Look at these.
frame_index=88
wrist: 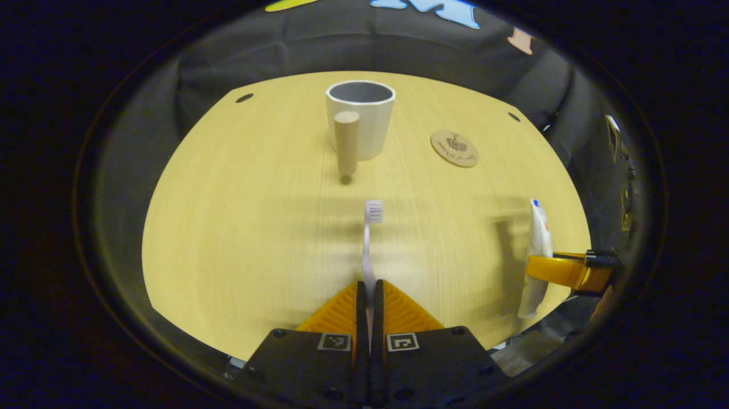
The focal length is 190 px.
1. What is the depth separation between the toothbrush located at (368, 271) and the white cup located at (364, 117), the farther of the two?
approx. 26 mm
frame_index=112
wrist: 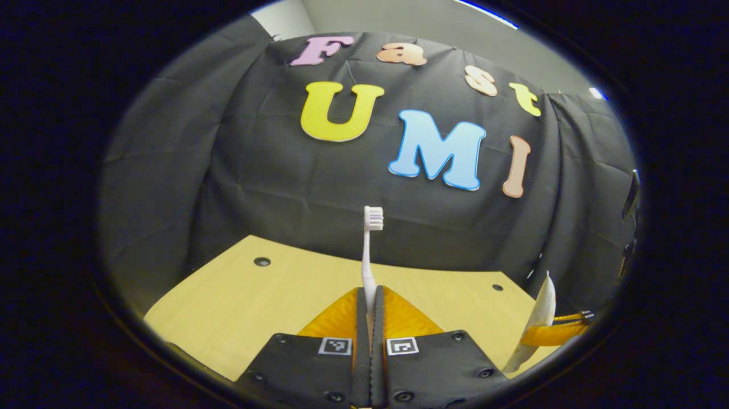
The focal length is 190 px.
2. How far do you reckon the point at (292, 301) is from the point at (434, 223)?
approx. 654 mm
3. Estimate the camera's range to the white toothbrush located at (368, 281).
approx. 135 mm
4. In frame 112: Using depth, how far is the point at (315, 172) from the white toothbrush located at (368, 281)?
approx. 685 mm
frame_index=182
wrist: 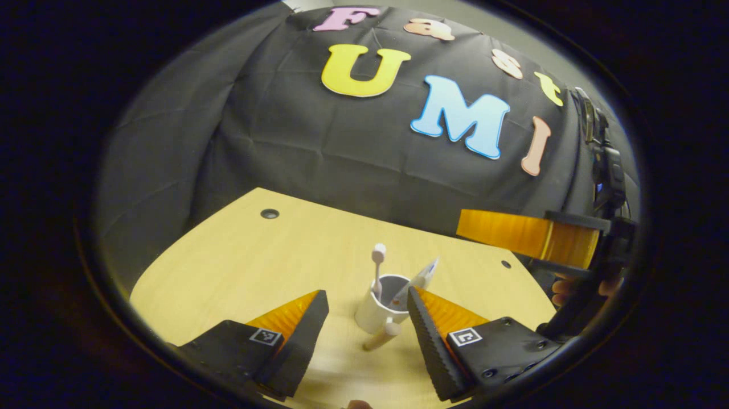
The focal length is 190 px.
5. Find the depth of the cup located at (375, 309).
approx. 227 mm
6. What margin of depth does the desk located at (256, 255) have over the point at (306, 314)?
approx. 255 mm
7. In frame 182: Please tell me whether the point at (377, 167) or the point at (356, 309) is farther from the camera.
the point at (377, 167)
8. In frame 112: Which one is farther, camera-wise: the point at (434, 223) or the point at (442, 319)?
the point at (434, 223)
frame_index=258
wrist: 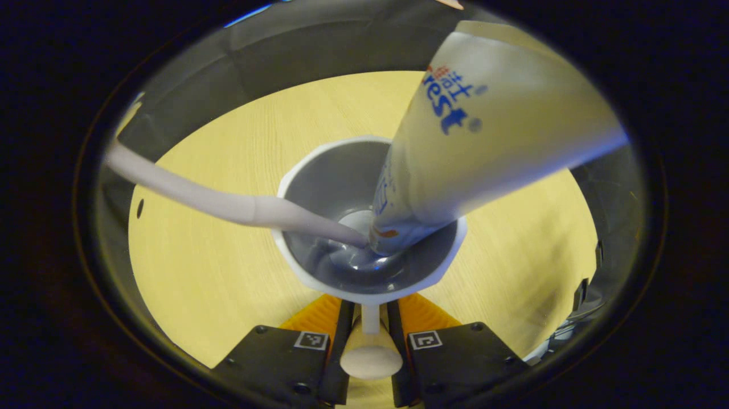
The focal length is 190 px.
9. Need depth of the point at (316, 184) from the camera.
approx. 94 mm
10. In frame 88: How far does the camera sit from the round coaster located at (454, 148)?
approx. 269 mm
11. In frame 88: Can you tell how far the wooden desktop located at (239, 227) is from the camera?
approx. 185 mm
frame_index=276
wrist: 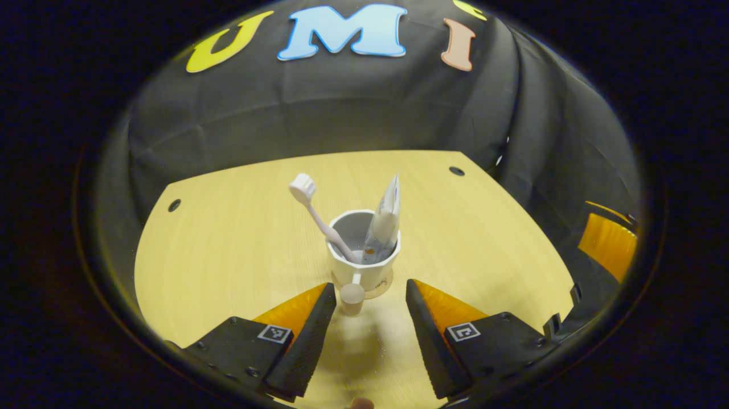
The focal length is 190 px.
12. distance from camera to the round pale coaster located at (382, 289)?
approx. 252 mm
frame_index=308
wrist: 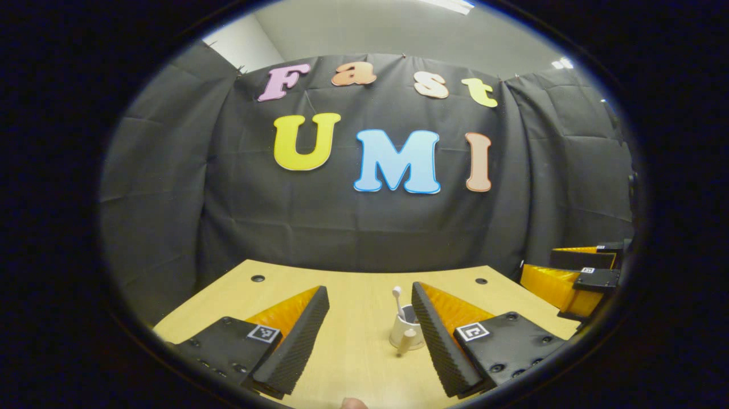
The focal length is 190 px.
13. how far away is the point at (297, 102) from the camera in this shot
approx. 644 mm
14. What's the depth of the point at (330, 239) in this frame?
approx. 710 mm
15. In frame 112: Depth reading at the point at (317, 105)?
approx. 703 mm
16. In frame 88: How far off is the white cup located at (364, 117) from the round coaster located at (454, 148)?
approx. 184 mm
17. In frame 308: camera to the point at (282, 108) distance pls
approx. 646 mm
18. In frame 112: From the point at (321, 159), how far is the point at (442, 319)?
approx. 794 mm
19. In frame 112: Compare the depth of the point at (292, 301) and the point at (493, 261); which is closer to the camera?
the point at (292, 301)
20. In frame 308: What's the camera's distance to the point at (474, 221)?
approx. 702 mm
